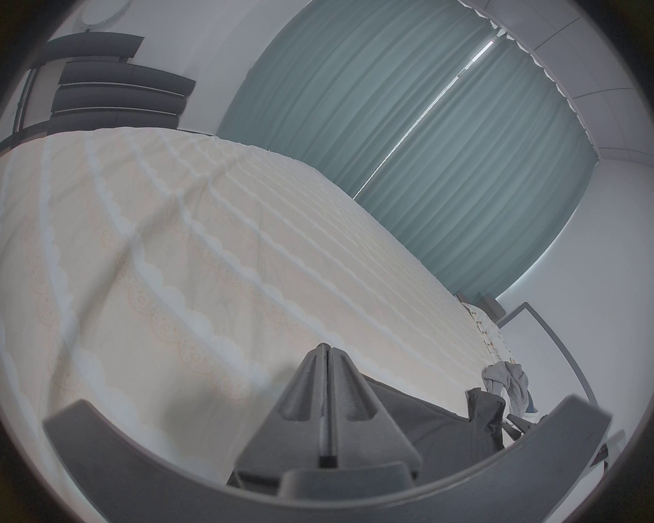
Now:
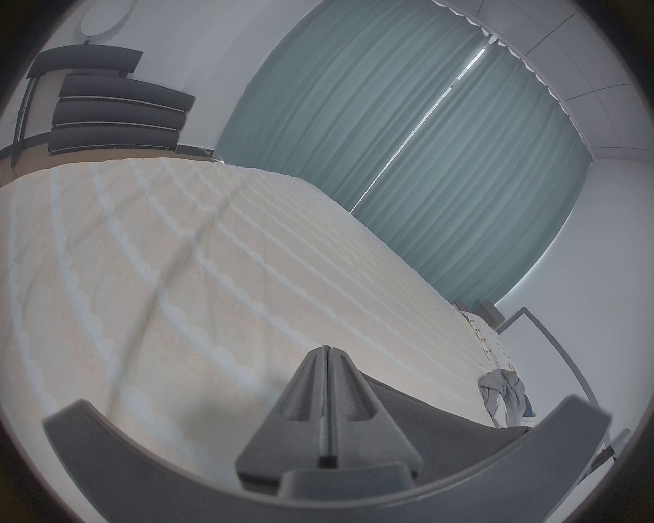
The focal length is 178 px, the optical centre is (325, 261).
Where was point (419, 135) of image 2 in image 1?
[424, 122]
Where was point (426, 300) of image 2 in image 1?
[430, 288]
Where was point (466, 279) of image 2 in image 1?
[468, 271]
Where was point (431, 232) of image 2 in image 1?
[435, 222]
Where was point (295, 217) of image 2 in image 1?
[296, 193]
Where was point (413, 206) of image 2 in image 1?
[417, 194]
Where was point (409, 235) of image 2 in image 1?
[412, 224]
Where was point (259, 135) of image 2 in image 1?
[261, 120]
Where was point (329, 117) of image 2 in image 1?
[333, 102]
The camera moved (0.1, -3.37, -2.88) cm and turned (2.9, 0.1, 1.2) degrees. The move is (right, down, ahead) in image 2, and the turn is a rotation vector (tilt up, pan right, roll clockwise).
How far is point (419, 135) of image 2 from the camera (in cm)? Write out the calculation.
Match in image 1: (424, 122)
Lens distortion: too large to triangulate
Depth by eye ≈ 107.9 cm
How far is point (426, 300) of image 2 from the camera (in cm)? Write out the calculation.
Match in image 1: (430, 288)
Lens distortion: too large to triangulate
Depth by eye ≈ 74.7 cm
